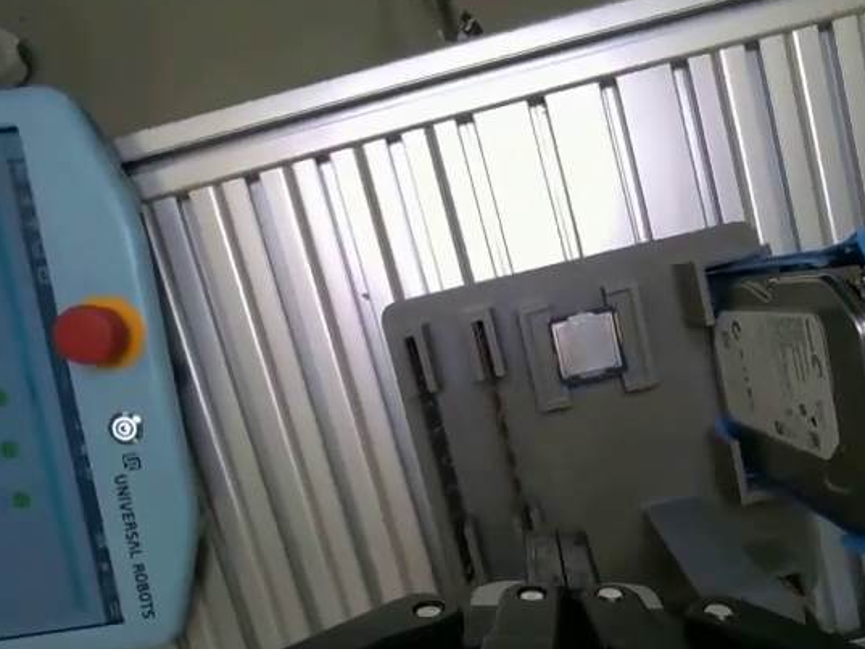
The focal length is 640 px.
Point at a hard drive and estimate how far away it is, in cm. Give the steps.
Pixel: (833, 422)
Endpoints: (811, 267), (847, 530)
Apparent size = sqrt((847 - 811)**2 + (530 - 267)**2) = 265 px
Actual size ~ 10.2 cm
Distance from the camera = focal length * actual size / apparent size = 640 * 10.2 / 265 = 24.6 cm
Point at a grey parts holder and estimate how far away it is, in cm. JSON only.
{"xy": [558, 384], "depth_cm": 34.0}
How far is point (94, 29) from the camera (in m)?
1.043
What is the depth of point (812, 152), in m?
0.344
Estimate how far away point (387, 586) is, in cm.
37.0
